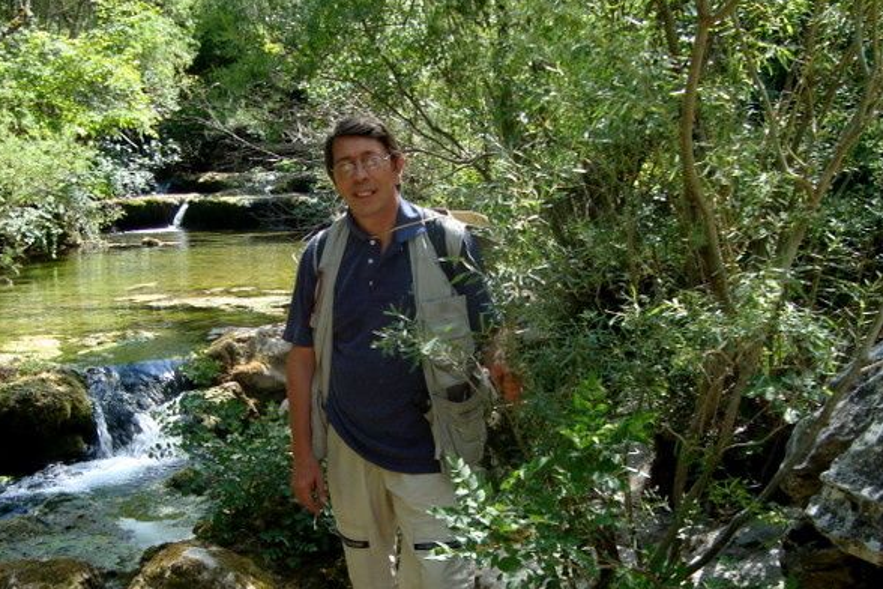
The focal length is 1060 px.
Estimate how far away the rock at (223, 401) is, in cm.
582.0
